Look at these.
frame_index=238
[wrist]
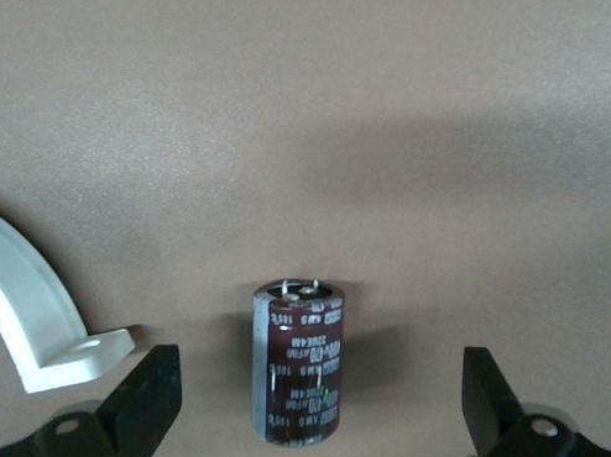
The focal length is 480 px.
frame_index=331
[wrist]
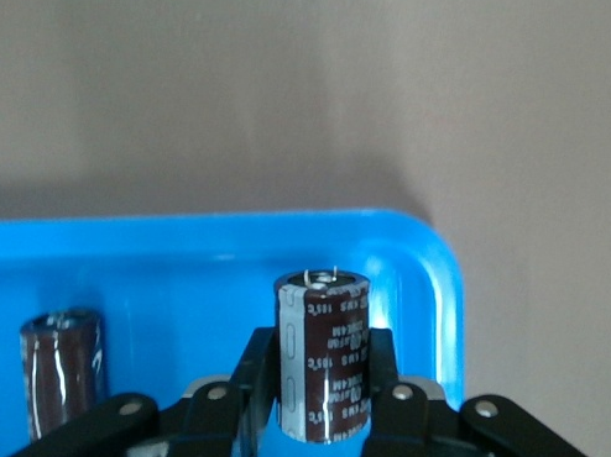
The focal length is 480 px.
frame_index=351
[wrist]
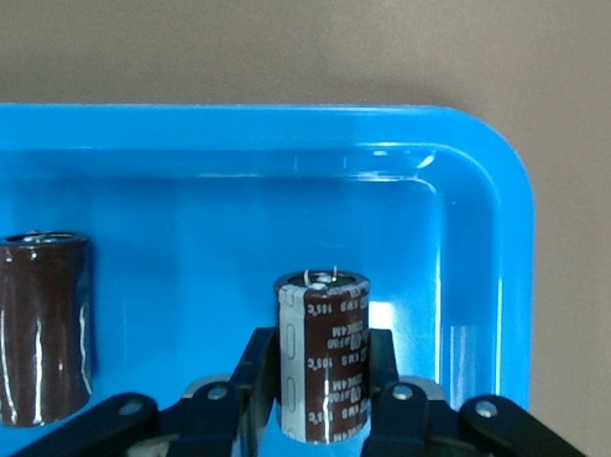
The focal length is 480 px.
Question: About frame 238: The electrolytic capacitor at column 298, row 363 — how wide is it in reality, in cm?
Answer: 2.8 cm

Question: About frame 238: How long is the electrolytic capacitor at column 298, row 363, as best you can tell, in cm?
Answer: 5.3 cm

